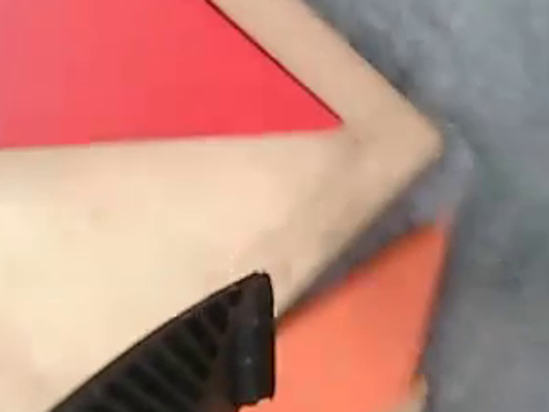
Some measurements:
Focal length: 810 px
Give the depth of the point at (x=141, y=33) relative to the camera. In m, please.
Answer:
0.132
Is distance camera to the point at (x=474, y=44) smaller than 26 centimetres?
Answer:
yes
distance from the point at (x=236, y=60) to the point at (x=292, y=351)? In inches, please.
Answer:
2.2
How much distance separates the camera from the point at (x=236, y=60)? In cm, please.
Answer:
13.4
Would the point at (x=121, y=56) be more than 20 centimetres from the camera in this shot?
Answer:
no
